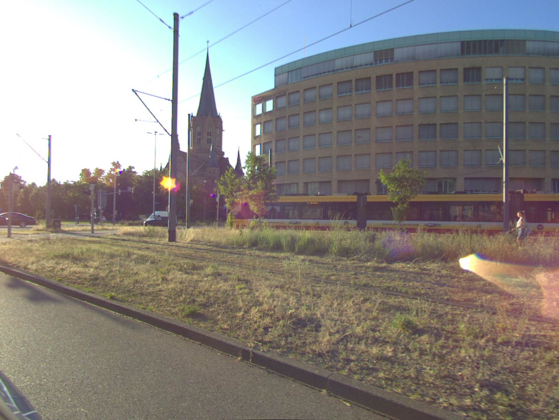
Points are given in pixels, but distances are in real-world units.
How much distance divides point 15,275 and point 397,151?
4612 cm

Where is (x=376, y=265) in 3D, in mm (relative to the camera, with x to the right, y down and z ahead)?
(2613, 1443, 9435)

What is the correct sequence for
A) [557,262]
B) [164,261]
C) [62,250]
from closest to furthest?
[557,262], [164,261], [62,250]

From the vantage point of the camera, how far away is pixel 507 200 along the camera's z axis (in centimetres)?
2467

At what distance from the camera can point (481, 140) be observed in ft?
148

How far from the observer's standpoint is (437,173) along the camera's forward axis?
45955 millimetres

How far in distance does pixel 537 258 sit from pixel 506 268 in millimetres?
827

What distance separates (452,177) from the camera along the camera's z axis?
149ft

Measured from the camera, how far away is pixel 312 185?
53.2 m

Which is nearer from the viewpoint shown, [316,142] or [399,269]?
[399,269]

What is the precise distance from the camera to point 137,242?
17612 millimetres

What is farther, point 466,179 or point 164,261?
point 466,179

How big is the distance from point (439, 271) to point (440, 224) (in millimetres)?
20665

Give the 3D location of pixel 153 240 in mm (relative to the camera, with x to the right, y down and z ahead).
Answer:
(-6525, 1569, 18129)

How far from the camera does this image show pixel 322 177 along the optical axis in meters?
51.6

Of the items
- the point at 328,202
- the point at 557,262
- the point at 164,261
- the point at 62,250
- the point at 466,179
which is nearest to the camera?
the point at 557,262

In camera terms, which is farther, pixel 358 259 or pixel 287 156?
pixel 287 156

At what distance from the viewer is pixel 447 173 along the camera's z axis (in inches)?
1798

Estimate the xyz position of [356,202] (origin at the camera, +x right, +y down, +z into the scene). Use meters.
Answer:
(6.59, -0.65, 29.67)

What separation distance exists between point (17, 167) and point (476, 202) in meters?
92.3

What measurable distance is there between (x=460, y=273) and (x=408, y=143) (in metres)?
42.0

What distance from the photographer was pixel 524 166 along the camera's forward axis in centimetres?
4493

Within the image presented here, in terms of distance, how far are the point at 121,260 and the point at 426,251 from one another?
8.73 meters
